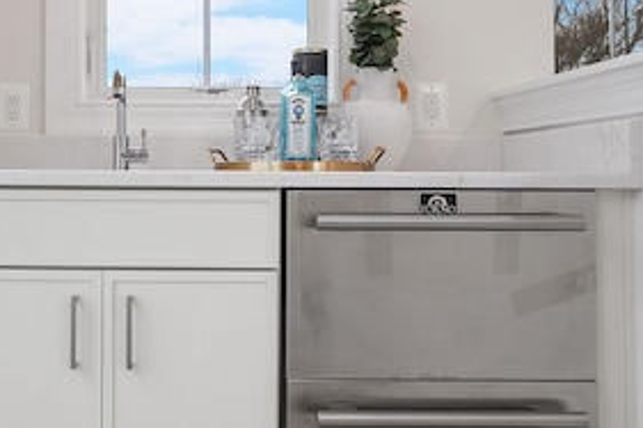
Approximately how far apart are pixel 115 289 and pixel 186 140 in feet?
2.43

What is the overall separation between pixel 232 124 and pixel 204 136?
0.26 feet

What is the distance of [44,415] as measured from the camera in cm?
168

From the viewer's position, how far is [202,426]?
1.73 m

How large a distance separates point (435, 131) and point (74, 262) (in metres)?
1.09

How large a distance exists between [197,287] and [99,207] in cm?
24

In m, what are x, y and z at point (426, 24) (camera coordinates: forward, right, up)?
(2.40, 0.27, 0.49)

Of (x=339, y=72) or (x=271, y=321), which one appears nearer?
(x=271, y=321)

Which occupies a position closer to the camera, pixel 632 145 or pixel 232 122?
pixel 632 145

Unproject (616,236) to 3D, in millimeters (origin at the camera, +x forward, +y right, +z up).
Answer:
(1873, 563, -42)

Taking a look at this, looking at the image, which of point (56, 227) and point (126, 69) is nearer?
point (56, 227)

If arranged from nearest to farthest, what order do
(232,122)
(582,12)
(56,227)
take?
(56,227) < (232,122) < (582,12)

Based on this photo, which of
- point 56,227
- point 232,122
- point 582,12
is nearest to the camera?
point 56,227

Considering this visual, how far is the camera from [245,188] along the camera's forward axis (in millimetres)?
1733

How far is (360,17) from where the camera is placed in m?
2.29

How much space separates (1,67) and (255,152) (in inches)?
27.4

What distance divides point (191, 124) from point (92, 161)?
0.27 meters

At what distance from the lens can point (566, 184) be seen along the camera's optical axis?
5.96 ft

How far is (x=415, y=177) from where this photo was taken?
69.5 inches

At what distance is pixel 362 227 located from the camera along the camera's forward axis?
175cm

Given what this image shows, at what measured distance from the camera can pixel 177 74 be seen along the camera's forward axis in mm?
2471

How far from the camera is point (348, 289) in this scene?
176cm

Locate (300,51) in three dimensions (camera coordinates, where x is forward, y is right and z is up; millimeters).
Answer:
(2296, -54, 408)
